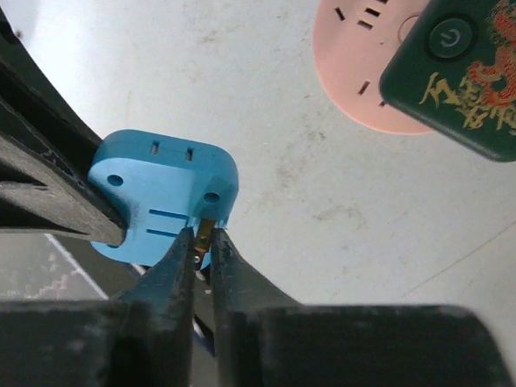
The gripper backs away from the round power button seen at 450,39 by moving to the left.
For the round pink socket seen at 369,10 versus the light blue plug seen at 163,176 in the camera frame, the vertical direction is up.
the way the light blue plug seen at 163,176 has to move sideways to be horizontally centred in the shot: right.
